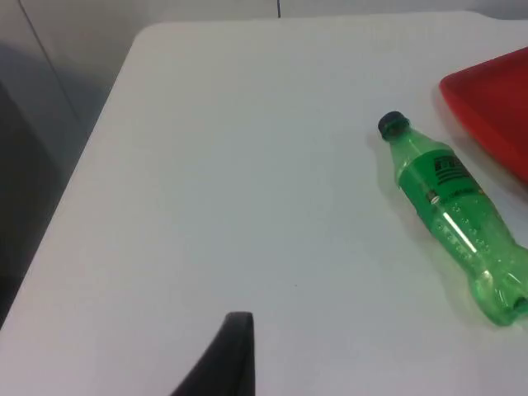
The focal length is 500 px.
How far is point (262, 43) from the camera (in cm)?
71.1
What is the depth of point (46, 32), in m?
0.80
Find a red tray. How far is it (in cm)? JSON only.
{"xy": [487, 95], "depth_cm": 59.0}
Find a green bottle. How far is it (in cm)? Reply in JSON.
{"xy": [450, 201], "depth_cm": 42.9}
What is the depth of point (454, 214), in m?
0.42
